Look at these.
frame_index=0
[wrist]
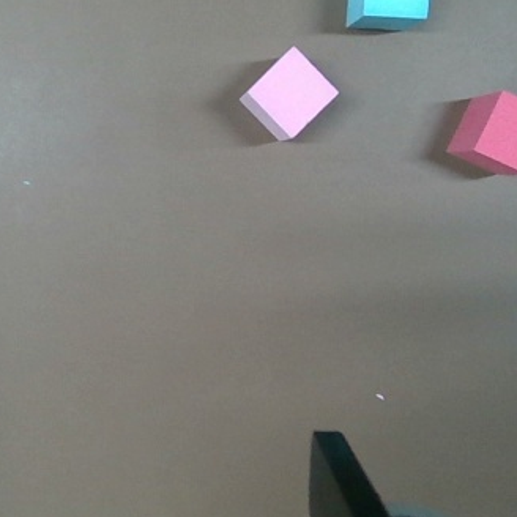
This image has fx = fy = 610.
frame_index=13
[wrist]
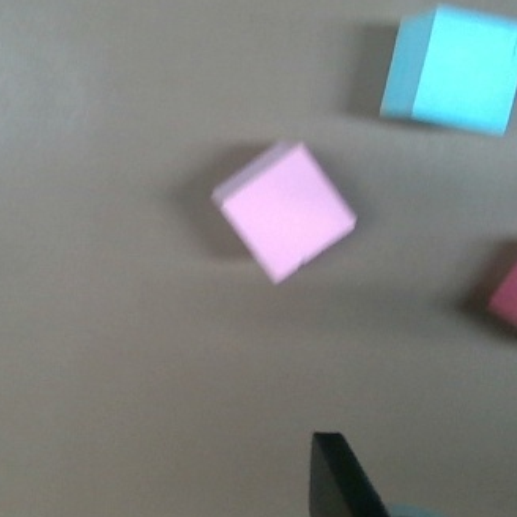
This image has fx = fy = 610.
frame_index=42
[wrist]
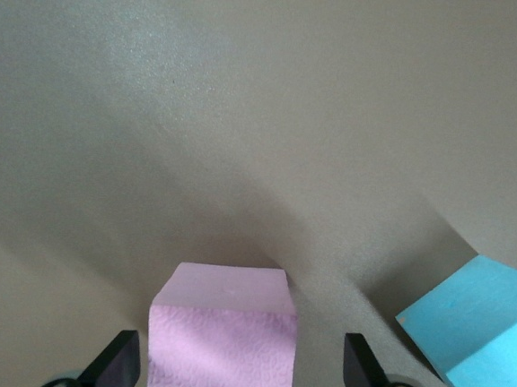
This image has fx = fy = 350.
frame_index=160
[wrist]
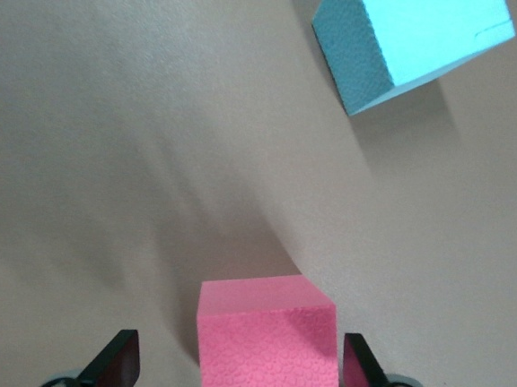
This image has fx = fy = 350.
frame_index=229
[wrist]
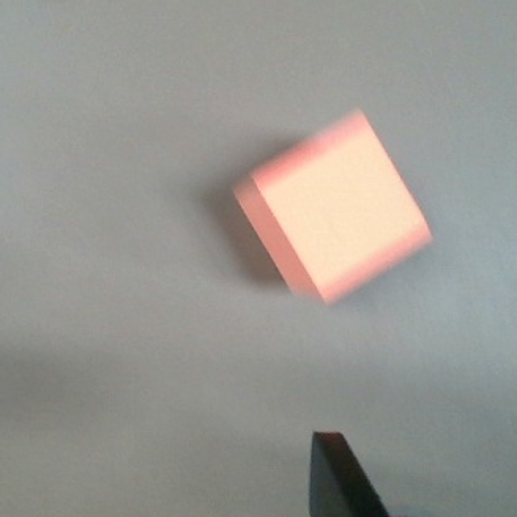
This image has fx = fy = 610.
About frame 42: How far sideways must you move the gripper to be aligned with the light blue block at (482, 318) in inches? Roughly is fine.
4 right

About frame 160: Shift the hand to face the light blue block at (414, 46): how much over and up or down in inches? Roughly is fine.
3 right and 5 up

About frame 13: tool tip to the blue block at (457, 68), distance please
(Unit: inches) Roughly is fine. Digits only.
12

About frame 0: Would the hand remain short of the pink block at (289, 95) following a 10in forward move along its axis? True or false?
True.

